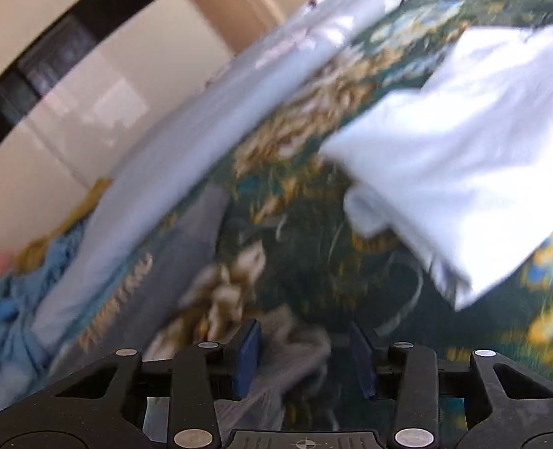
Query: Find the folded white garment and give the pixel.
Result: column 499, row 142
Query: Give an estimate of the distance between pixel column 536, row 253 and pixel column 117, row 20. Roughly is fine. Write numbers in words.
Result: two hundred four centimetres
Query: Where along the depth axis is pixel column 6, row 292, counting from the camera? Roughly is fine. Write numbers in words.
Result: seventy centimetres
